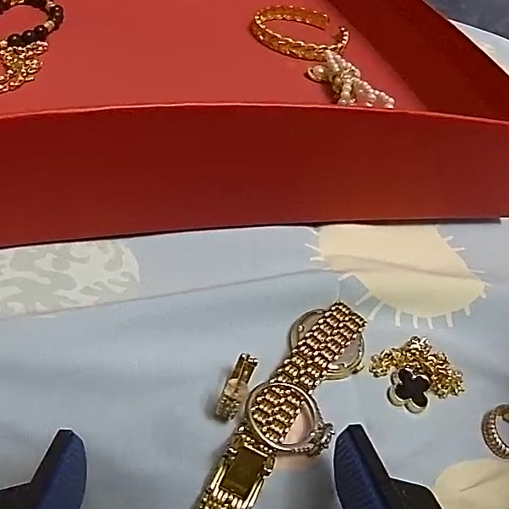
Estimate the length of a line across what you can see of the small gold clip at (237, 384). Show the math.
True size: about 1.9 cm
Endpoints: (220, 420), (252, 356)
Size in pixels = sqrt((252 - 220)^2 + (420 - 356)^2) = 72 px
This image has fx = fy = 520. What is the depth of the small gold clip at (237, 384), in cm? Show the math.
Depth = focal length * true size / size in pixels = 520 * 1.9 / 72 = 13.7 cm
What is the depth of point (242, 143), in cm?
14.4
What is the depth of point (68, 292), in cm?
15.2
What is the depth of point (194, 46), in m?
0.251
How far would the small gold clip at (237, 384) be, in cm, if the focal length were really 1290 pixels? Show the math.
Depth = focal length * true size / size in pixels = 1290 * 1.9 / 72 = 34.0 cm
